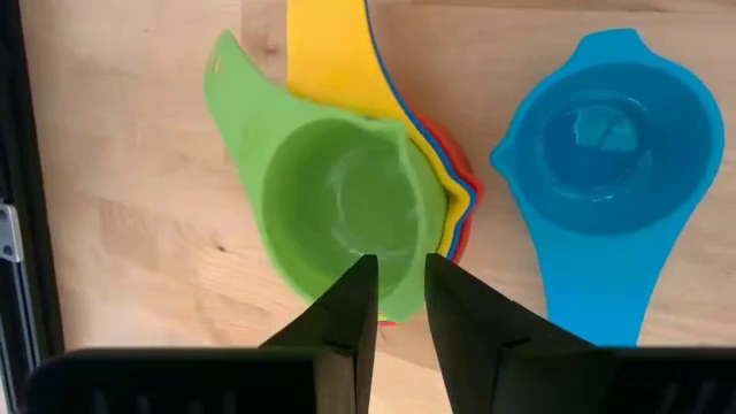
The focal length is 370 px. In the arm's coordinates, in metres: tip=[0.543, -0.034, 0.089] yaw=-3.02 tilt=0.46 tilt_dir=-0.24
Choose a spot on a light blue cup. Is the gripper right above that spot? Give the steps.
Light blue cup: pixel (604, 150)
Spot straight below the gripper: (433, 249)
Error right in the image ≈ 0.056 m
Error up in the image ≈ 0.036 m
Image right, in the arm's axes = (cos(yaw), sin(yaw)) = (cos(-3.02), sin(-3.02)) = (-0.993, -0.121)
Image up, in the arm's axes = (-sin(yaw), cos(yaw)) = (0.121, -0.993)
Move = error right × image right + error up × image up = 0.056 × (-0.993, -0.121) + 0.036 × (0.121, -0.993) = (-0.051, -0.043) m
New position = tip + move = (0.543, -0.034) + (-0.051, -0.043) = (0.492, -0.077) m
Distance to move = √((-0.051)² + (-0.043)²) = 0.067 m
Lined up (within 0.02 m)? 0.067 ≥ 0.02, so no
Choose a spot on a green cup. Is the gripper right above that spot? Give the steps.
Green cup: pixel (339, 213)
Spot straight below the gripper: (433, 249)
Error right in the image ≈ -0.048 m
Error up in the image ≈ 0.007 m
Image right, in the arm's axes = (cos(yaw), sin(yaw)) = (cos(-3.02), sin(-3.02)) = (-0.993, -0.121)
Image up, in the arm's axes = (-sin(yaw), cos(yaw)) = (0.121, -0.993)
Move = error right × image right + error up × image up = -0.048 × (-0.993, -0.121) + 0.007 × (0.121, -0.993) = (0.049, -0.001) m
New position = tip + move = (0.543, -0.034) + (0.049, -0.001) = (0.592, -0.035) m
Distance to move = √(0.049² + (-0.001)²) = 0.049 m
Lined up (within 0.02 m)? 0.049 ≥ 0.02, so no
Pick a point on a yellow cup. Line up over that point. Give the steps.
Yellow cup: pixel (334, 58)
Spot straight below the gripper: (433, 249)
Error right in the image ≈ -0.036 m
Error up in the image ≈ 0.068 m
Image right, in the arm's axes = (cos(yaw), sin(yaw)) = (cos(-3.02), sin(-3.02)) = (-0.993, -0.121)
Image up, in the arm's axes = (-sin(yaw), cos(yaw)) = (0.121, -0.993)
Move = error right × image right + error up × image up = -0.036 × (-0.993, -0.121) + 0.068 × (0.121, -0.993) = (0.044, -0.063) m
New position = tip + move = (0.543, -0.034) + (0.044, -0.063) = (0.587, -0.097) m
Distance to move = √(0.044² + (-0.063)²) = 0.077 m
Lined up before the move (within 0.02 m)? 0.077 ≥ 0.02, so no
